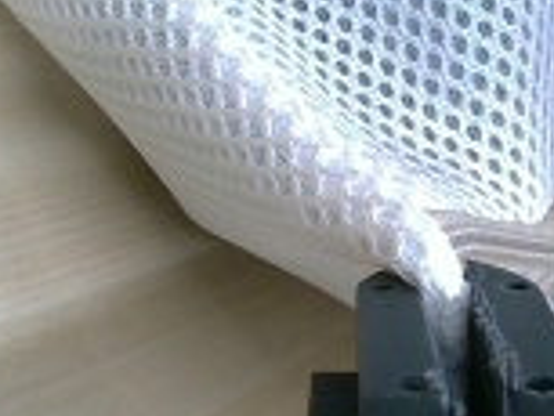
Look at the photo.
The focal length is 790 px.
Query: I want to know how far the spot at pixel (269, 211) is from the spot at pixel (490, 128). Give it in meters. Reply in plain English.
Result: The real-world distance between the spot at pixel (269, 211) and the spot at pixel (490, 128) is approximately 0.049 m.
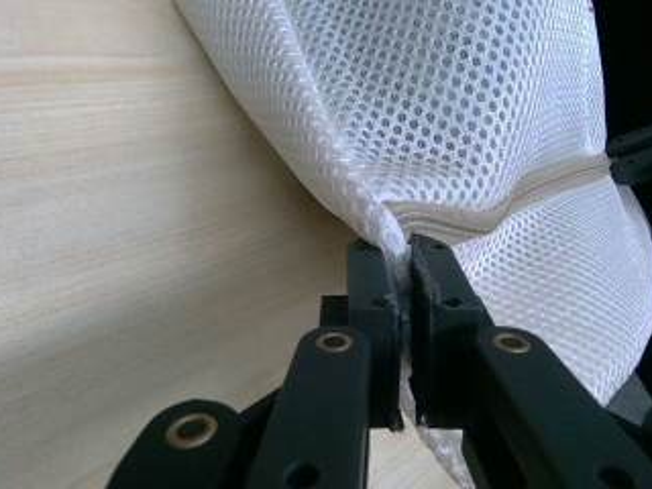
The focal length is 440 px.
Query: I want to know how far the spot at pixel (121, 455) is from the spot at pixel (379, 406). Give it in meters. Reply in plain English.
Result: The real-world distance between the spot at pixel (121, 455) and the spot at pixel (379, 406) is approximately 0.077 m.
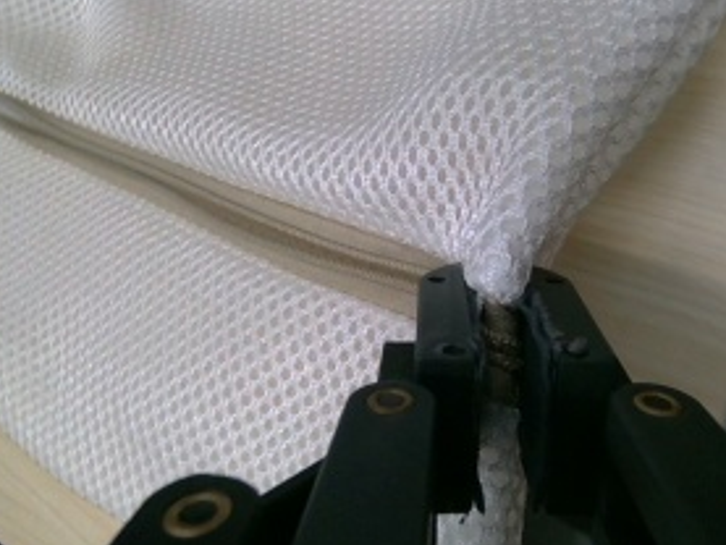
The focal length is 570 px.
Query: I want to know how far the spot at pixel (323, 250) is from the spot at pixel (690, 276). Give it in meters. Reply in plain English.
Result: The real-world distance between the spot at pixel (323, 250) and the spot at pixel (690, 276) is approximately 0.085 m.
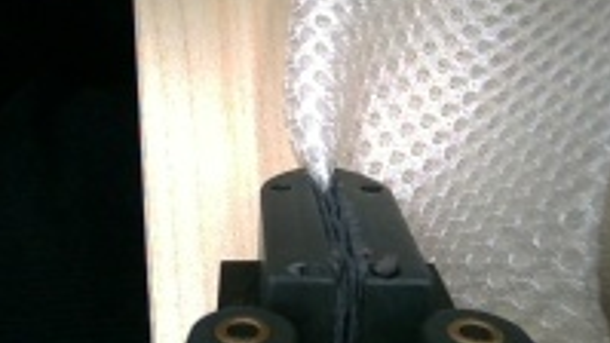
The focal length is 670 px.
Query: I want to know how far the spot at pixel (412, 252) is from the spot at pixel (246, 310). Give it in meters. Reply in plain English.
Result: The real-world distance between the spot at pixel (412, 252) and the spot at pixel (246, 310) is approximately 0.021 m.
